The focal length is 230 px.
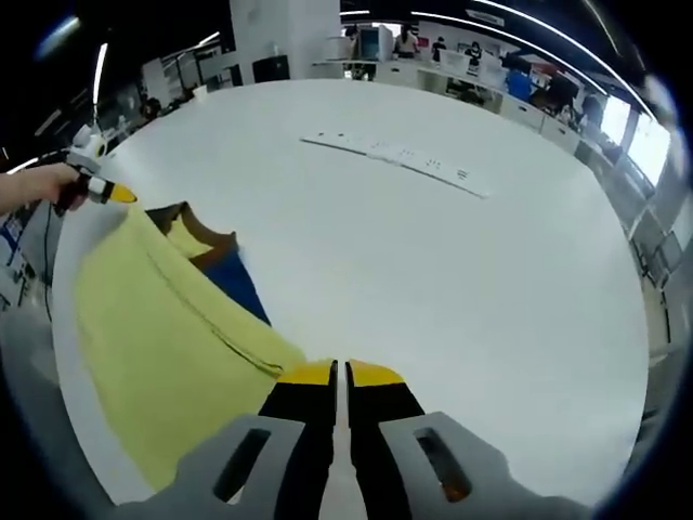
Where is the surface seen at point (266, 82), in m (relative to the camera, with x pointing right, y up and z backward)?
(-0.382, 0.909, -0.866)

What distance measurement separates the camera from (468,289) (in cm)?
16.8

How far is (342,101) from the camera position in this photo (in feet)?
1.603

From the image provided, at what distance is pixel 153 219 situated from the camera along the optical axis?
23.8cm

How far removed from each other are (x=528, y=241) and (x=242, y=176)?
37.4 cm

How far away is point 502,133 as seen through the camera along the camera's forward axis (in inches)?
15.66

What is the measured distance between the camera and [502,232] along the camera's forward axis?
204 millimetres

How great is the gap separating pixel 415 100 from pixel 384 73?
164.9cm

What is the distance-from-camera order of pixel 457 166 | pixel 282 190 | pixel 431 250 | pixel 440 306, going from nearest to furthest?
pixel 440 306 < pixel 431 250 < pixel 282 190 < pixel 457 166

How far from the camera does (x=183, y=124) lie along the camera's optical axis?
590mm

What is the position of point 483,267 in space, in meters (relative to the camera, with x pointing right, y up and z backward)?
(0.128, -0.006, -0.180)

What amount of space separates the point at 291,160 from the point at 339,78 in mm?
3066

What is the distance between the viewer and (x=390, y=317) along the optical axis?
0.159 meters

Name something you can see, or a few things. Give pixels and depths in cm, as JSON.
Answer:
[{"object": "yellow garment", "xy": [162, 358], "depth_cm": 13.3}]

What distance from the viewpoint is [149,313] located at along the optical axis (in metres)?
0.156

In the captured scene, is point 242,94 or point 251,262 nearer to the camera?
point 251,262

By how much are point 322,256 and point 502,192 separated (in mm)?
259
